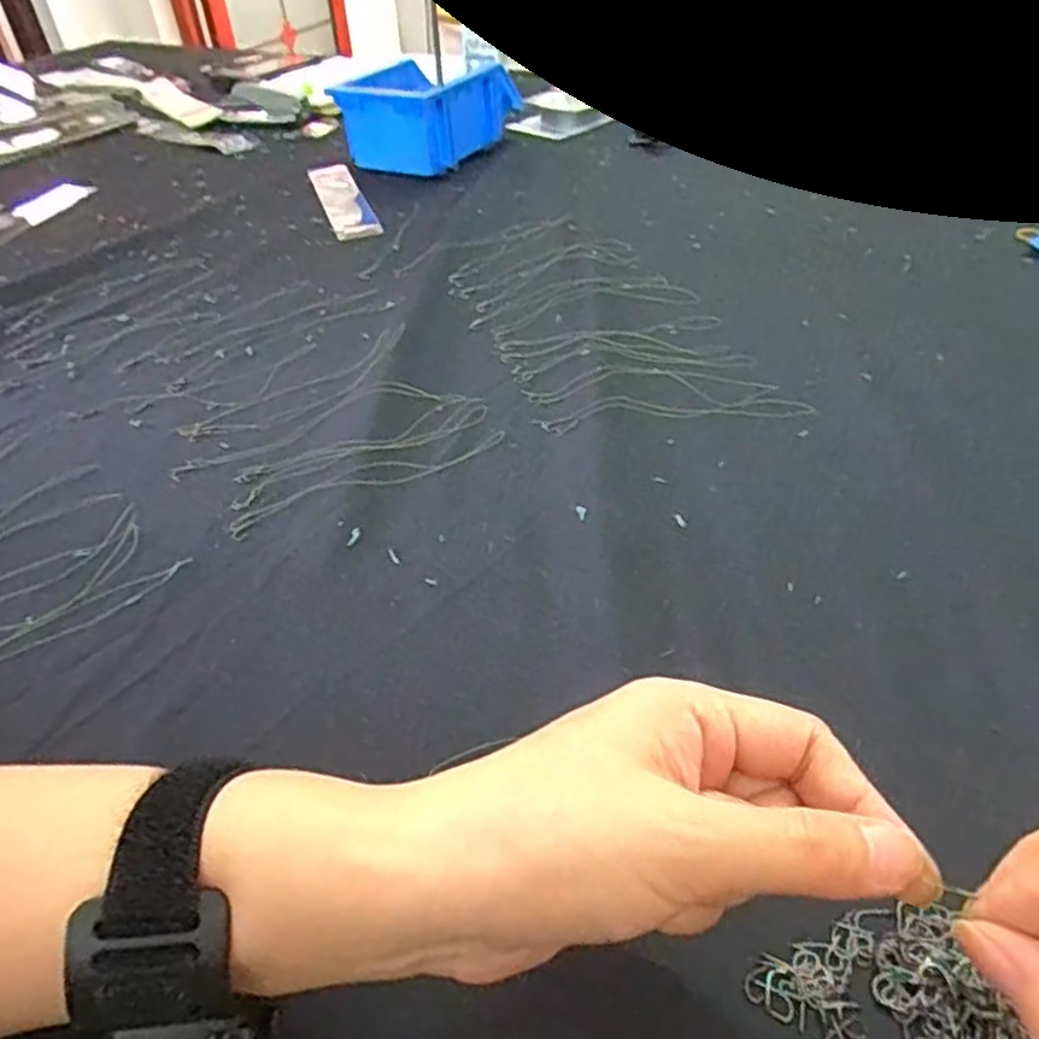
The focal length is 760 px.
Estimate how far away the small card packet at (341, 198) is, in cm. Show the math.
Edges: (326, 166), (362, 238)
True size ≈ 7.8 cm
Size in pixels = √((362 − 326)² + (238 − 166)²) = 80 px
Depth = focal length × true size / size in pixels = 760 × 7.8 / 80 = 74.1 cm
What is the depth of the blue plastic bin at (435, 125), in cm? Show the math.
Edges: (329, 95), (521, 97)
True size ≈ 20.5 cm
Size in pixels = √((521 − 329)² + (97 − 95)²) = 192 px
Depth = focal length × true size / size in pixels = 760 × 20.5 / 192 = 81.1 cm
